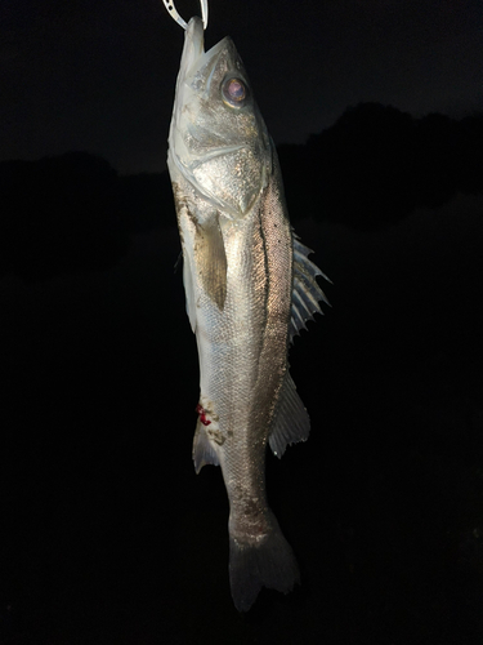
### Determine the physical width of the fish at pixel x=240, y=301. [centimetres]
approximately 11.8 centimetres

### The fish at pixel x=240, y=301, length end to end (centimetres)?
approximately 52.0 centimetres

### I want to know how far the fish at pixel x=240, y=301 is from the camera. [centimetres]
approximately 30.5 centimetres

